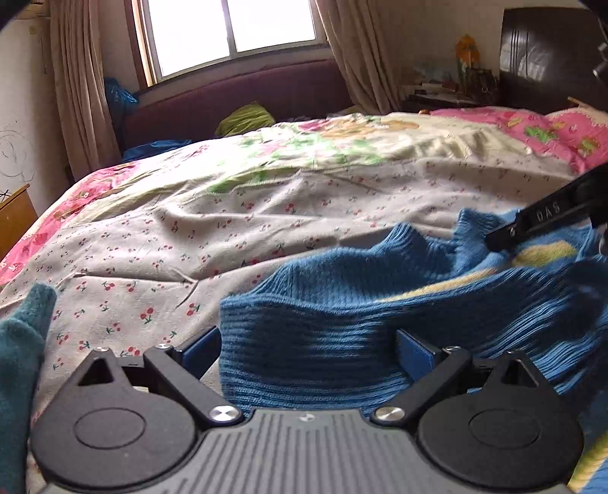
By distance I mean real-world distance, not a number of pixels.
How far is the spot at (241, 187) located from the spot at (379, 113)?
155.0 cm
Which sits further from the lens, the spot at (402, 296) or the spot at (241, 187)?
The spot at (241, 187)
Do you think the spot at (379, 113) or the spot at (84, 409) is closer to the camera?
The spot at (84, 409)
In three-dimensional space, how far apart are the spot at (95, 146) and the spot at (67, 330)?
204.1 cm
